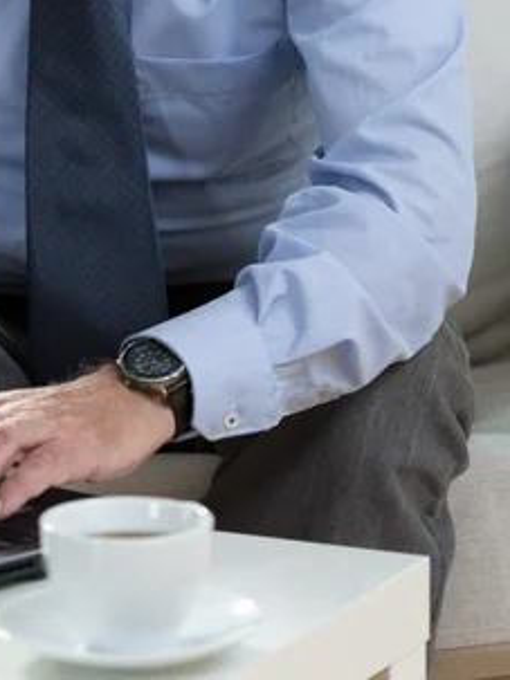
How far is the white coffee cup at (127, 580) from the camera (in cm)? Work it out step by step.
Endpoints: (43, 559), (210, 559)
True size ≈ 9.1 cm
Size in the image = 210 - 43 = 167 px
Focal length ≈ 3680 px
Distance from the camera = focal length * true size / size in the image = 3680 * 9.1 / 167 = 200.5 cm
